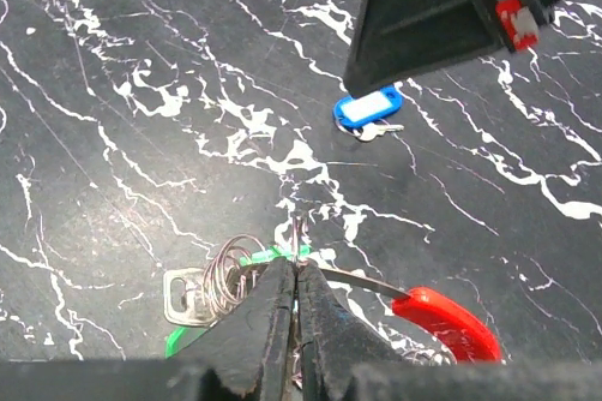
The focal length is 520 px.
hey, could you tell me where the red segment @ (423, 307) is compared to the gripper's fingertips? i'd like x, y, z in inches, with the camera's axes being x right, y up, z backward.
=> (1.6, -0.5, -0.5)
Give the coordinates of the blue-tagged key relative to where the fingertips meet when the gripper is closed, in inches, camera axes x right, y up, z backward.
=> (1.4, 3.0, -6.7)
